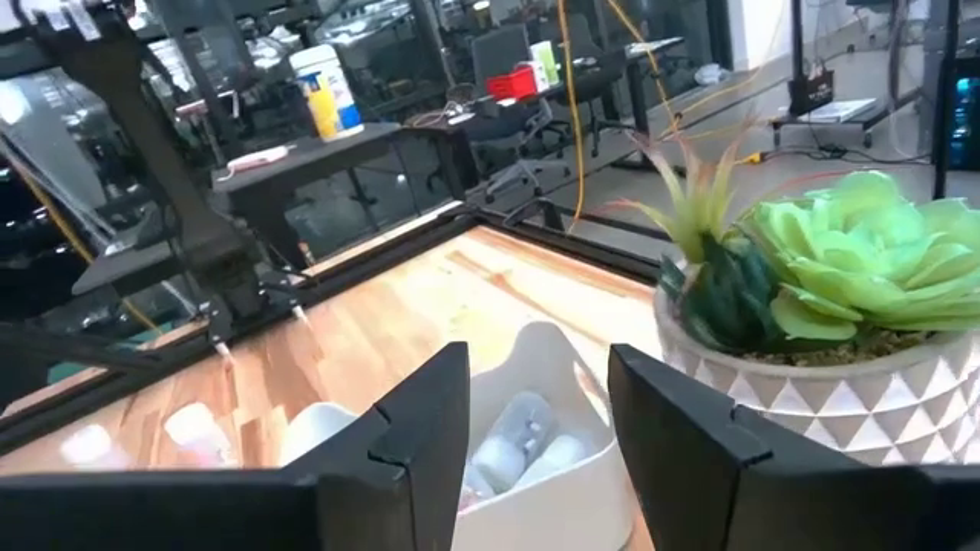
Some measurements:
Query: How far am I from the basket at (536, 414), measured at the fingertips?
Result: About 258 millimeters.
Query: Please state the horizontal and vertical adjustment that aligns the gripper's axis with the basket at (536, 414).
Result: Right 15 millimeters; down 160 millimeters.
